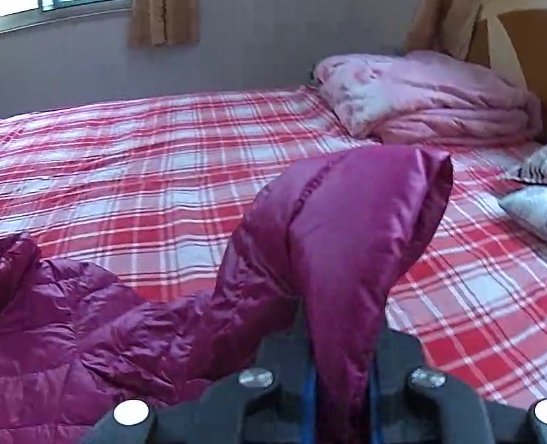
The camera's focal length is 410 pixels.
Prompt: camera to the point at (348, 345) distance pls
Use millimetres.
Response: Roughly 82 mm.

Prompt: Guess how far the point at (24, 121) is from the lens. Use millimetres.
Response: Roughly 1132 mm.

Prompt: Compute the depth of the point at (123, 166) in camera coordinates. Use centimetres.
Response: Roughly 77.4 cm.

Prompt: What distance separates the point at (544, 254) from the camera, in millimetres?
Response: Roughly 469 mm.

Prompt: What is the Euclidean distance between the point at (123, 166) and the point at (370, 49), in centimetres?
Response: Roughly 172.9 cm.

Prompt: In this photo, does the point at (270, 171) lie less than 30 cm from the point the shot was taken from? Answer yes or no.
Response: No.

